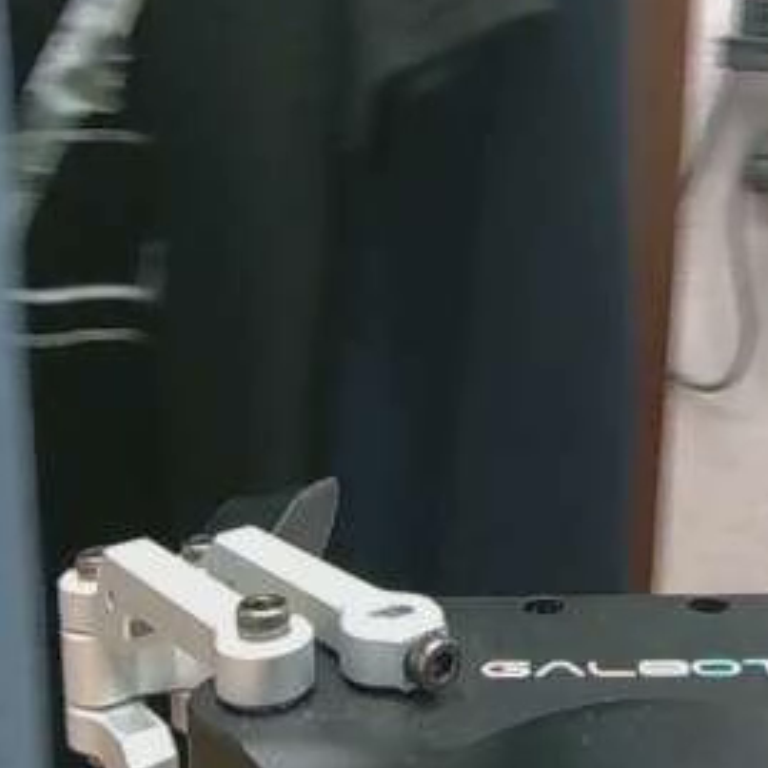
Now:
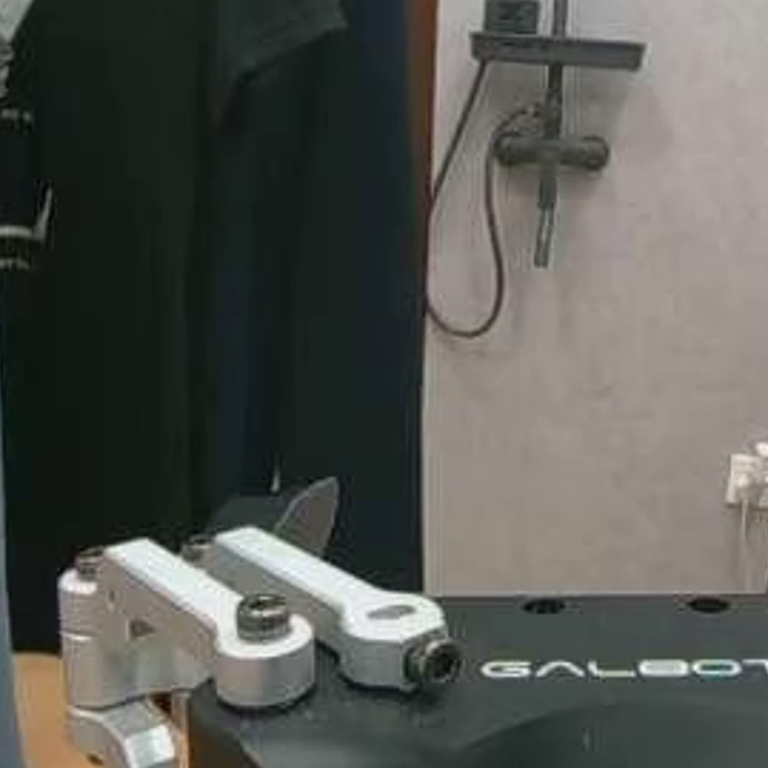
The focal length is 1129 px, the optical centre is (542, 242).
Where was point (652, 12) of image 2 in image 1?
out of view
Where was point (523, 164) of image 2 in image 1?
out of view
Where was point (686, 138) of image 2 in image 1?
out of view
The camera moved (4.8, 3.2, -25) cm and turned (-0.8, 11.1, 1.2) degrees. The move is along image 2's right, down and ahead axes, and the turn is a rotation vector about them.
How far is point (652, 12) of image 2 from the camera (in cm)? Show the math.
Match in image 1: out of view, so can't triangulate
Depth by eye ≈ 185.8 cm
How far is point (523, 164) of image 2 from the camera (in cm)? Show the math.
Match in image 1: out of view, so can't triangulate
Depth by eye ≈ 186.6 cm
